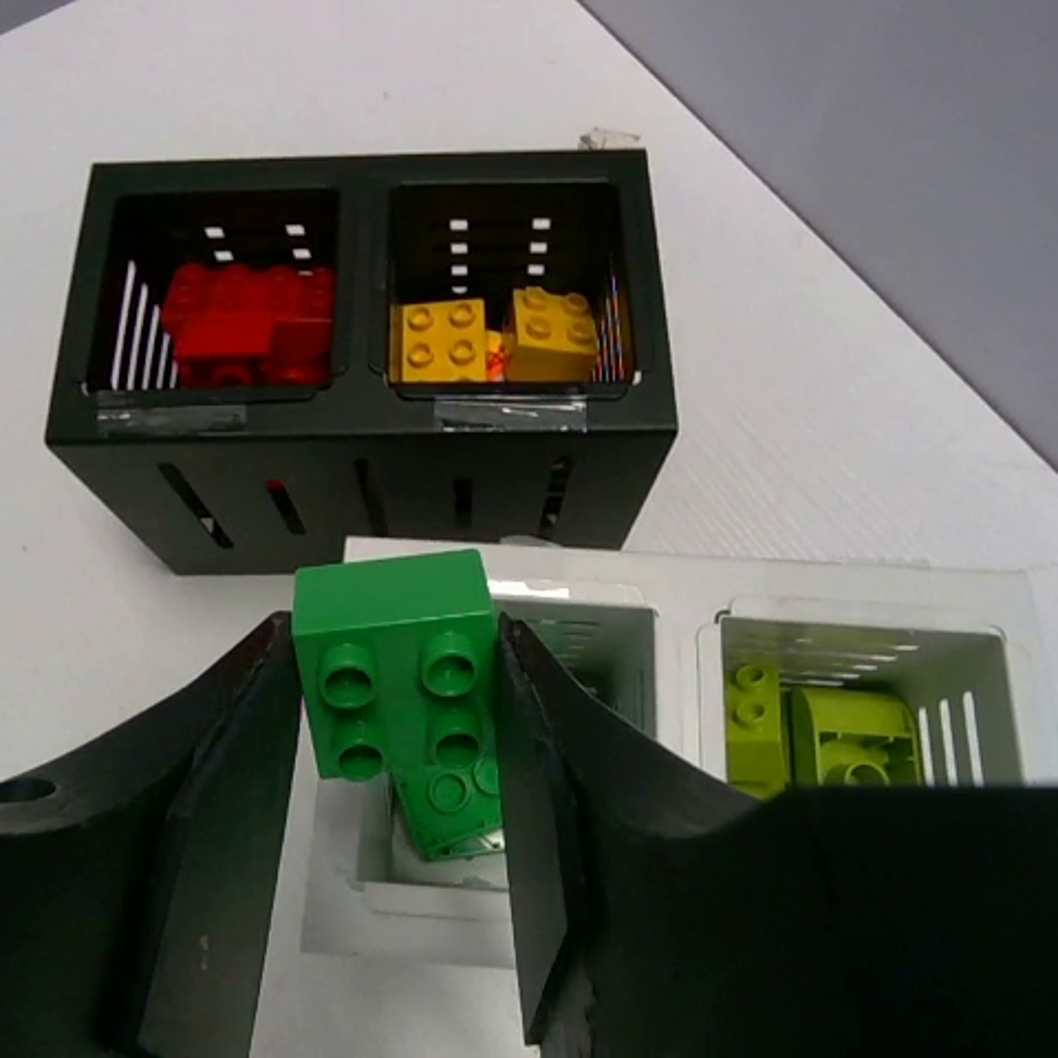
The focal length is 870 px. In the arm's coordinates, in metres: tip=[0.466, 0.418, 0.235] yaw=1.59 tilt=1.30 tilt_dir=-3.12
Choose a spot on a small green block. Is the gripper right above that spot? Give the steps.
Small green block: at (856, 737)
Where the gripper would land: (400, 637)
Offset right in the picture ≈ 0.137 m
Offset up in the picture ≈ 0.008 m (as if seen from straight overhead; perspective puts the point's pixel below the landing spot)
Picture right, in the arm's axes = (cos(yaw), sin(yaw)) = (cos(1.59), sin(1.59)) = (-0.019, 1.000)
Picture up, in the arm's axes = (-sin(yaw), cos(yaw)) = (-1.000, -0.019)
Move = offset right × picture right + offset up × picture up = 0.137 × (-0.019, 1.000) + 0.008 × (-1.000, -0.019) = (-0.011, 0.137) m
Target = tip + move = (0.466, 0.418) + (-0.011, 0.137) = (0.455, 0.555) m
Distance to move = √((-0.011)² + 0.137²) = 0.137 m
Lined up (within 0.02 m)? 0.137 ≥ 0.02, so no
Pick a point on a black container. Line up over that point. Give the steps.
Black container: at (232, 479)
Where the gripper would land: (400, 637)
Offset right in the picture ≈ -0.062 m
Offset up in the picture ≈ 0.085 m
Picture right, in the arm's axes = (cos(yaw), sin(yaw)) = (cos(1.59), sin(1.59)) = (-0.019, 1.000)
Picture up, in the arm's axes = (-sin(yaw), cos(yaw)) = (-1.000, -0.019)
Move = offset right × picture right + offset up × picture up = -0.062 × (-0.019, 1.000) + 0.085 × (-1.000, -0.019) = (-0.084, -0.064) m
Target = tip + move = (0.466, 0.418) + (-0.084, -0.064) = (0.382, 0.354) m
Distance to move = √((-0.084)² + (-0.064)²) = 0.106 m
Lined up before moving (within 0.02 m)? 0.106 ≥ 0.02, so no
